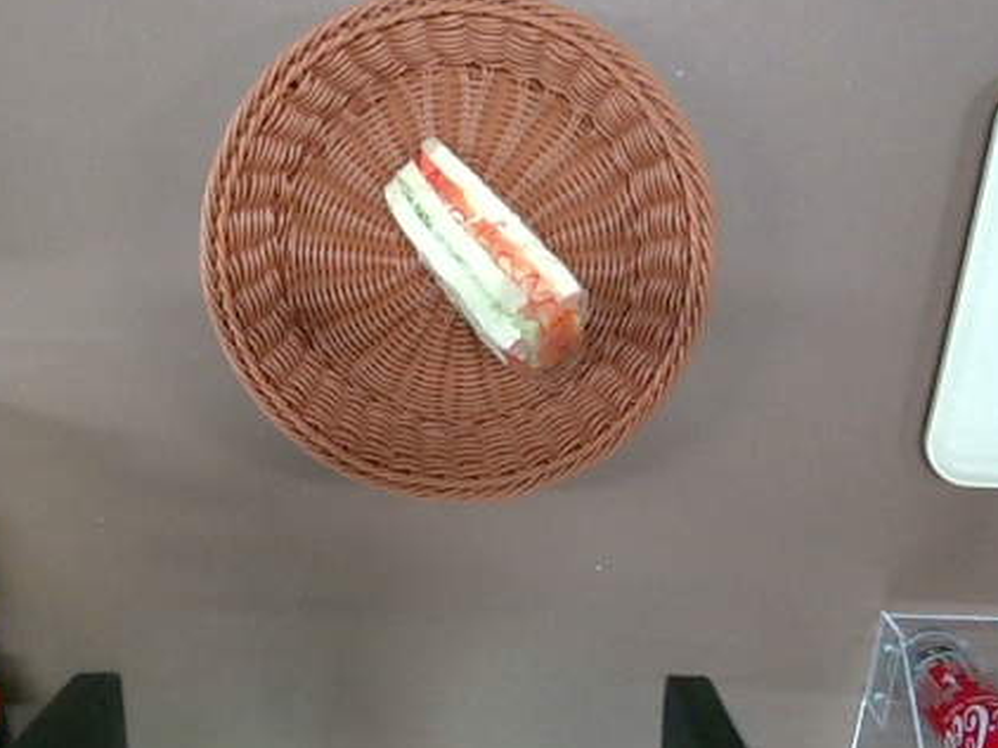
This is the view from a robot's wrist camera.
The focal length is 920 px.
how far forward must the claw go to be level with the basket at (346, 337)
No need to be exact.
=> Roughly 0.43 meters.
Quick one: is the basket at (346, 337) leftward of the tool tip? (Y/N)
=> Y
